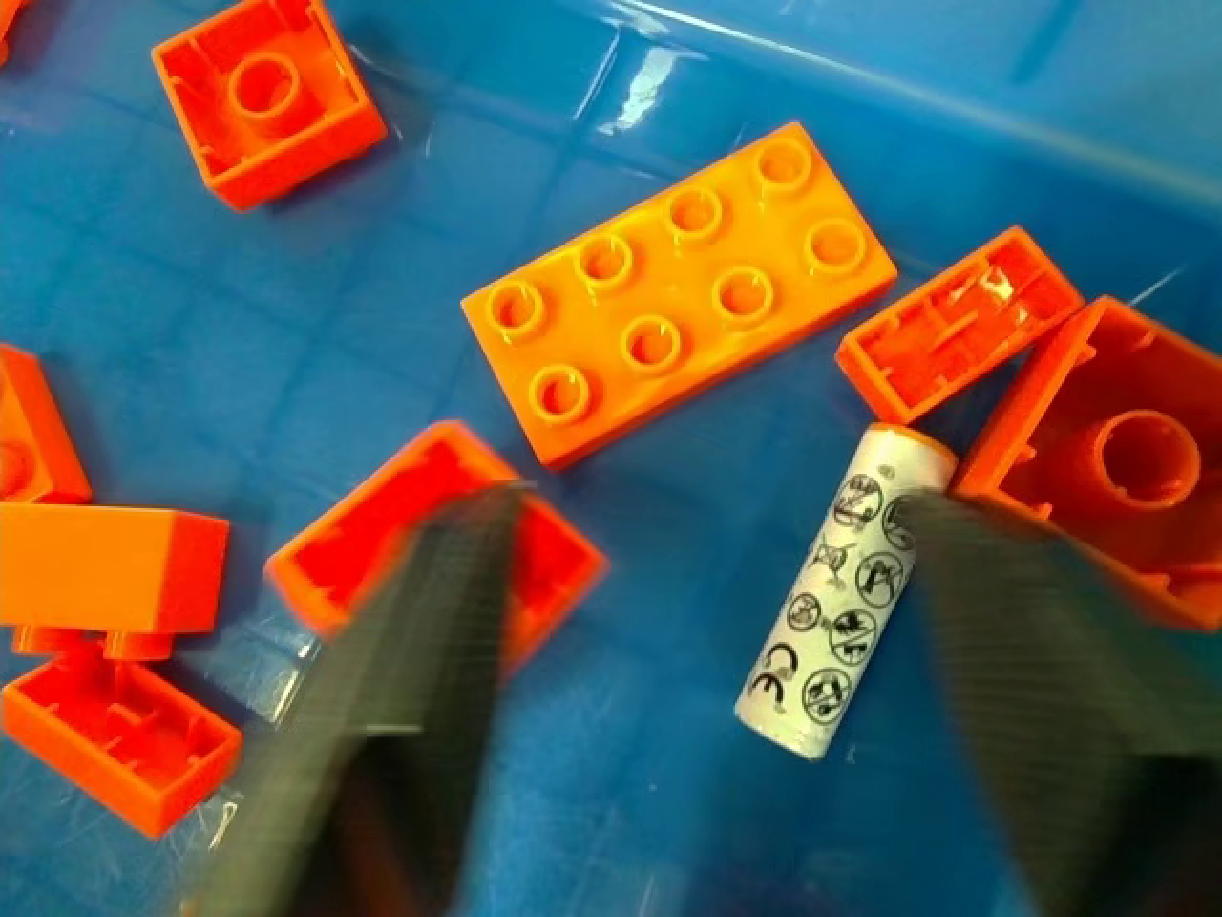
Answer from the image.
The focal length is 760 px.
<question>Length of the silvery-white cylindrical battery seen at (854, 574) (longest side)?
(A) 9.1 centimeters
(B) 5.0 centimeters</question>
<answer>B</answer>
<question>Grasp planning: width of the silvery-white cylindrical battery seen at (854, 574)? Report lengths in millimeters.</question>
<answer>14 millimeters</answer>
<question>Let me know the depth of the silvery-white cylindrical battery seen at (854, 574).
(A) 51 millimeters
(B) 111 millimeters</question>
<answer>B</answer>
